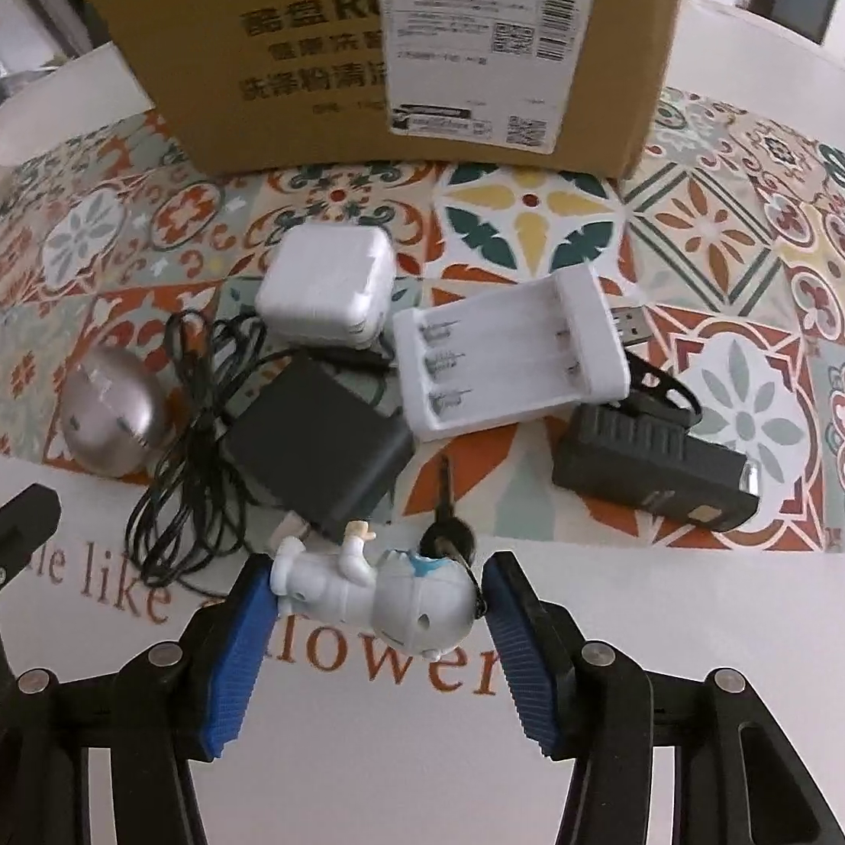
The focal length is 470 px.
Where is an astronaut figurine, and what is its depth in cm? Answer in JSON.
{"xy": [417, 601], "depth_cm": 10.2}
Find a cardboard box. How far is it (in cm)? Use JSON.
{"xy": [205, 56], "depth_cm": 14.2}
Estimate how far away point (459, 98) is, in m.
0.157
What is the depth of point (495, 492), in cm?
15.9
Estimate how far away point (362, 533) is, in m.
0.111
